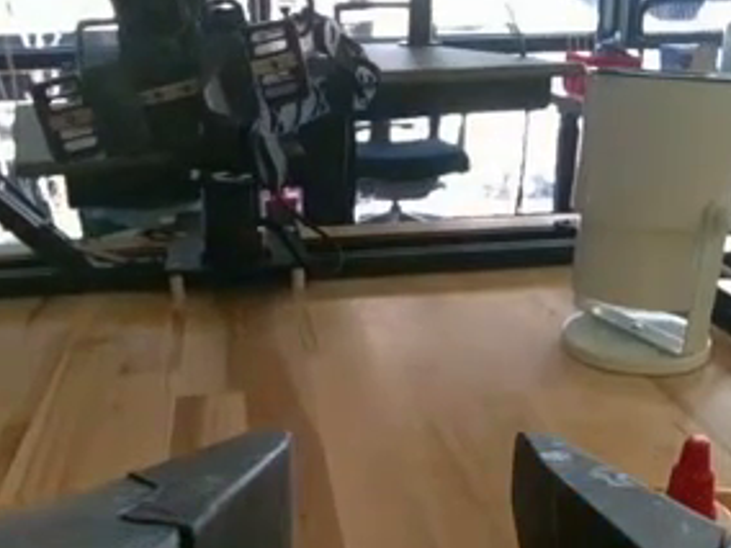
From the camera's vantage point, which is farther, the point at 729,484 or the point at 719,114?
the point at 719,114

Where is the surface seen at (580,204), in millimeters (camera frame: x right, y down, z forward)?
(148, -47, 587)

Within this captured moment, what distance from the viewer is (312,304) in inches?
27.58

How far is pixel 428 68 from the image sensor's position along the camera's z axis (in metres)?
1.176

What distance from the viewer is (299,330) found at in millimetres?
645

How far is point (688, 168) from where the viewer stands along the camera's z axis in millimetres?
525

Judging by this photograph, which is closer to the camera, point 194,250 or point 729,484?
point 729,484

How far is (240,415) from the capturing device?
512 millimetres

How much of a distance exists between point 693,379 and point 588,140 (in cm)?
17.5

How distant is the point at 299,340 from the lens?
24.52 inches

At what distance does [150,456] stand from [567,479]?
1.346 ft

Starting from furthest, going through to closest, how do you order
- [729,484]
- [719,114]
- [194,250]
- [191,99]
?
[194,250], [191,99], [719,114], [729,484]

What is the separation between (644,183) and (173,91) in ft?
1.038

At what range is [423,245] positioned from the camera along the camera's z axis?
0.819m

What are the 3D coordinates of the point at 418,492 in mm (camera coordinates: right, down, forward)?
(27, 114, 432)

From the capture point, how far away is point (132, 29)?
570mm

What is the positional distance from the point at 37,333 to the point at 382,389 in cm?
28.2

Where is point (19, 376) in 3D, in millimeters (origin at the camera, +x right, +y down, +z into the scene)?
(-238, 71, 562)

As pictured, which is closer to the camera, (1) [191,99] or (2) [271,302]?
(1) [191,99]

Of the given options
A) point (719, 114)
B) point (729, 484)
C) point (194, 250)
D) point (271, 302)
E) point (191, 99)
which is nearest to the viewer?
point (729, 484)

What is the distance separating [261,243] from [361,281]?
0.096 meters

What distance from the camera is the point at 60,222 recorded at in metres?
0.806

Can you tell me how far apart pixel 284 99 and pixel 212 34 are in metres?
0.069
